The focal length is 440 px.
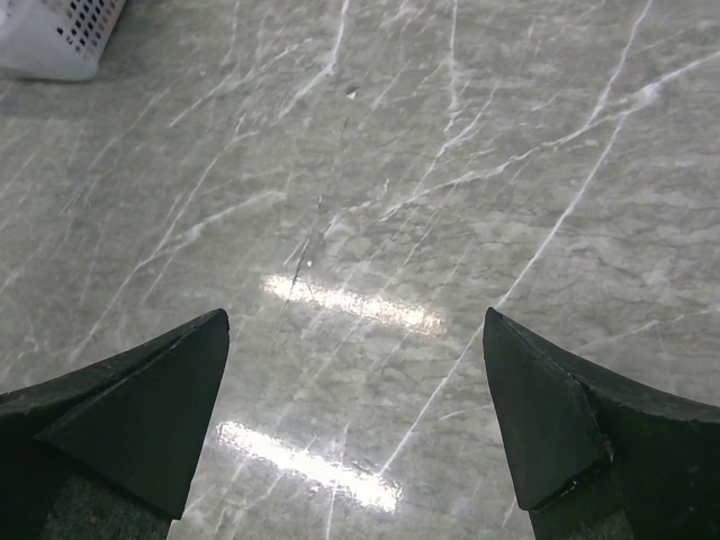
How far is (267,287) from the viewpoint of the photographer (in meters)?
0.36

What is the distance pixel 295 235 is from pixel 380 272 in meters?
0.08

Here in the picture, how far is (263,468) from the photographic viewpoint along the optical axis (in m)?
0.32

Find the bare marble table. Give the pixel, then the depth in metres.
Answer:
(450, 169), 0.346 metres

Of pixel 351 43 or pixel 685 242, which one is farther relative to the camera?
pixel 351 43

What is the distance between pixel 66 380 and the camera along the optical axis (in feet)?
0.29

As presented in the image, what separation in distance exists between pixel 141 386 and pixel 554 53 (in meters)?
0.38

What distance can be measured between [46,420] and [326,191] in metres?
0.32

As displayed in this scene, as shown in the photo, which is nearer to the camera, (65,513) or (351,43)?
(65,513)

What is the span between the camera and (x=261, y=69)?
1.430ft

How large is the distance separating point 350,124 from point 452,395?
0.24 m

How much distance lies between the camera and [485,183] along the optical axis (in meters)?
0.33

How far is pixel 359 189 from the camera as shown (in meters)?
0.36

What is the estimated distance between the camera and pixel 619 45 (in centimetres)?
33.6

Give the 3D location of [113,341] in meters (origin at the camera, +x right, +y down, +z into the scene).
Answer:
(-0.229, 0.066, 0.393)

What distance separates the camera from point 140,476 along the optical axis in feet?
0.31

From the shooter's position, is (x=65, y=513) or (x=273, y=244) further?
(x=273, y=244)

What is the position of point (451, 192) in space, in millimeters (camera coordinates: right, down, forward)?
(63, -58, 340)
